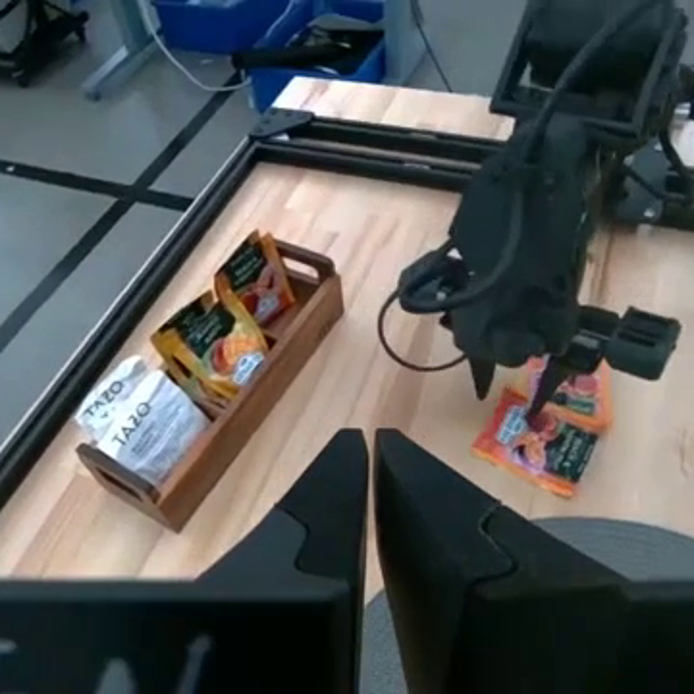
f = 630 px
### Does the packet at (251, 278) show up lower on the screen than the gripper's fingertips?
no

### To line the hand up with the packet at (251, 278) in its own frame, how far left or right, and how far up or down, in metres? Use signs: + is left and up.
[+0.063, -0.064]

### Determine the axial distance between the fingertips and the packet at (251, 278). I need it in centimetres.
41.3

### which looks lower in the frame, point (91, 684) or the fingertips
point (91, 684)

